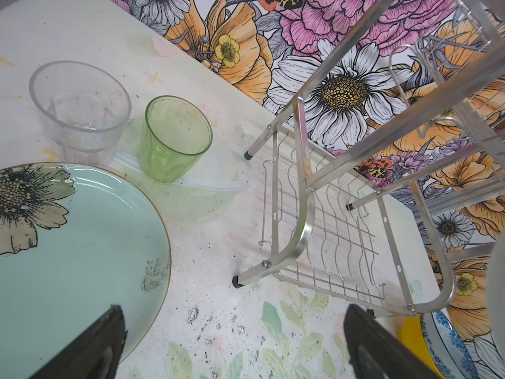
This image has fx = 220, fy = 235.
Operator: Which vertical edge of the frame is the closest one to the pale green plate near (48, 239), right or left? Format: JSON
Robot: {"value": "left"}
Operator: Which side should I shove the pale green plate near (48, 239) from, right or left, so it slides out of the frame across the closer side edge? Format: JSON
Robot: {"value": "right"}
